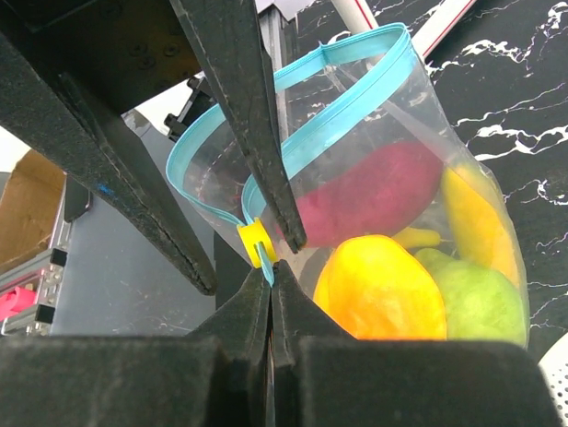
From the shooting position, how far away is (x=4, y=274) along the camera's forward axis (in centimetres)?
82.9

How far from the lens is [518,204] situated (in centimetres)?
33.2

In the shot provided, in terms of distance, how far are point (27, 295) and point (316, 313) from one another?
833 mm

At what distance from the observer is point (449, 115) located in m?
0.402

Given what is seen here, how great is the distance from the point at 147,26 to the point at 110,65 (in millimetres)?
17

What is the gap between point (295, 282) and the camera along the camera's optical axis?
0.115 metres

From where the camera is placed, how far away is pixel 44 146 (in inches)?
3.75

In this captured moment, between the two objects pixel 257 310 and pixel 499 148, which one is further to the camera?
pixel 499 148

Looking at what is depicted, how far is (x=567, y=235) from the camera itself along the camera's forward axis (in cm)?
30.3

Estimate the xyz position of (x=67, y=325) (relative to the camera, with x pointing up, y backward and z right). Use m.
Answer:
(-0.184, -0.648, -0.358)

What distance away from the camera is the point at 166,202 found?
120mm

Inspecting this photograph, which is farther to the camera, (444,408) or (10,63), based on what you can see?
(10,63)

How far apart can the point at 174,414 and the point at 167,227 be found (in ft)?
0.288

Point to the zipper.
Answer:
(347, 111)

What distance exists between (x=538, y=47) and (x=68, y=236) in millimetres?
798

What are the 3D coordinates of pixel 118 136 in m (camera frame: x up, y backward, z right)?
(0.022, -0.114, -0.048)

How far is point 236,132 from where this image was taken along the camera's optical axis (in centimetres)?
10.7

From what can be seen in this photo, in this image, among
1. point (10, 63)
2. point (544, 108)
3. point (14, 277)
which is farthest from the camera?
point (14, 277)
